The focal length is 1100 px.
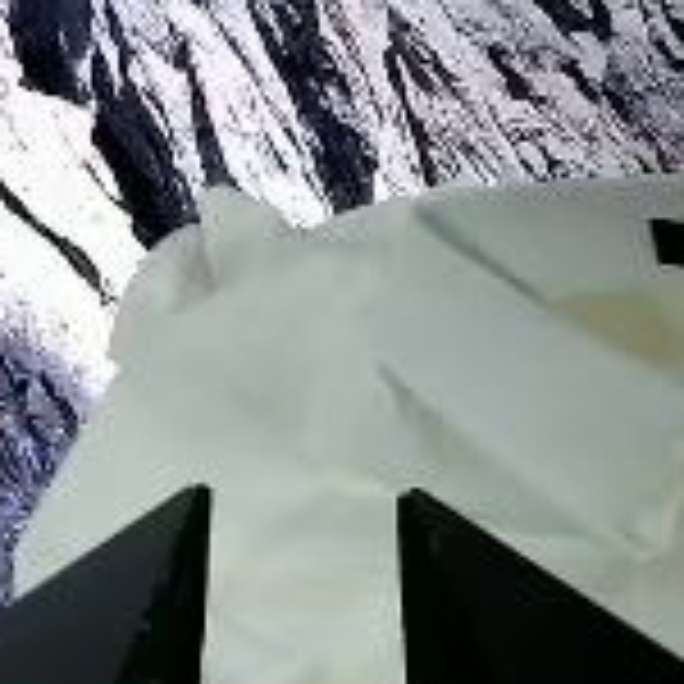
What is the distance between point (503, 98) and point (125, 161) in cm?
23.2

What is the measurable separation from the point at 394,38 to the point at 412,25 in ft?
0.052

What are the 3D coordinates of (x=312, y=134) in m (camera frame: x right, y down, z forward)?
(-0.017, -0.120, 0.631)

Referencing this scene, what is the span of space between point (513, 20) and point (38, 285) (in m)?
0.332

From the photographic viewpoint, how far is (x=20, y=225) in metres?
0.575

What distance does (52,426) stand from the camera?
0.557 m

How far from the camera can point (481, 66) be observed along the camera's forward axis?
0.668 metres

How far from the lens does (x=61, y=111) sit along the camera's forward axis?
23.52 inches

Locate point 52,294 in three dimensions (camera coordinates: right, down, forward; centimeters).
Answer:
(-15.3, -2.5, 57.2)

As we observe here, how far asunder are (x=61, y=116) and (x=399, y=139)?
19.4cm

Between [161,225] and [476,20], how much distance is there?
23.7 centimetres

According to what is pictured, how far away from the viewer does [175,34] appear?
2.042ft

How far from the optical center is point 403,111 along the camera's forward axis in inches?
25.49

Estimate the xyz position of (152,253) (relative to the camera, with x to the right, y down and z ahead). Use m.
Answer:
(-0.102, -0.048, 0.585)

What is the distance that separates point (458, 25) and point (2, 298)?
12.54 inches

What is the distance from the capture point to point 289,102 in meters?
0.632

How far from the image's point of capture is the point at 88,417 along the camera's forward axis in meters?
0.564

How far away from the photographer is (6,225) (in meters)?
0.575
